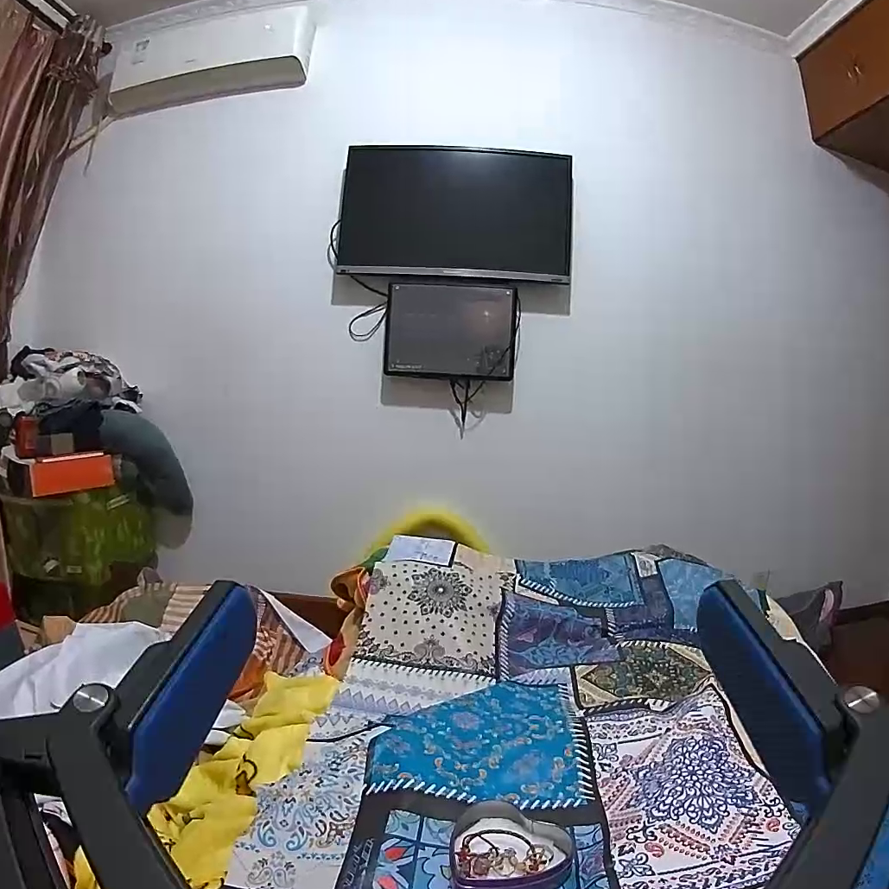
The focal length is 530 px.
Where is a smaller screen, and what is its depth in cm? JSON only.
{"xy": [451, 331], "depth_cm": 159.2}
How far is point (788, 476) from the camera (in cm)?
175.9
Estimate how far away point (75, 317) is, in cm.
160.2
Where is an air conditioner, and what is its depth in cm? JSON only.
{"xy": [208, 59], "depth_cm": 138.9}
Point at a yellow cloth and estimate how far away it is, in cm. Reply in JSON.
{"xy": [250, 768], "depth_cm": 47.7}
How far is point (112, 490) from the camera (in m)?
1.362
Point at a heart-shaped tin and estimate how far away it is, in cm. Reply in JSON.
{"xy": [512, 880], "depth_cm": 28.4}
